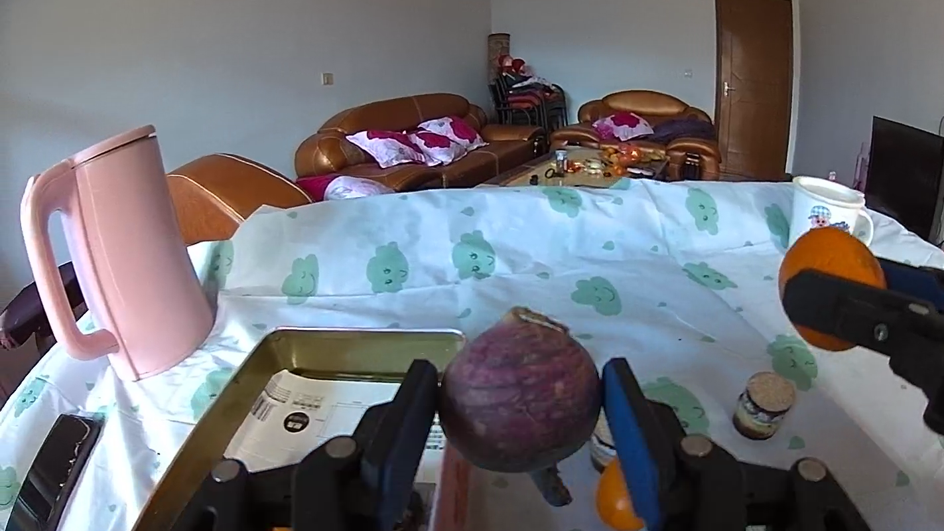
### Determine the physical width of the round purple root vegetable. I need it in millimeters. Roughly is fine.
approximately 44 mm

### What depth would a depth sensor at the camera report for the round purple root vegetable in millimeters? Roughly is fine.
approximately 101 mm

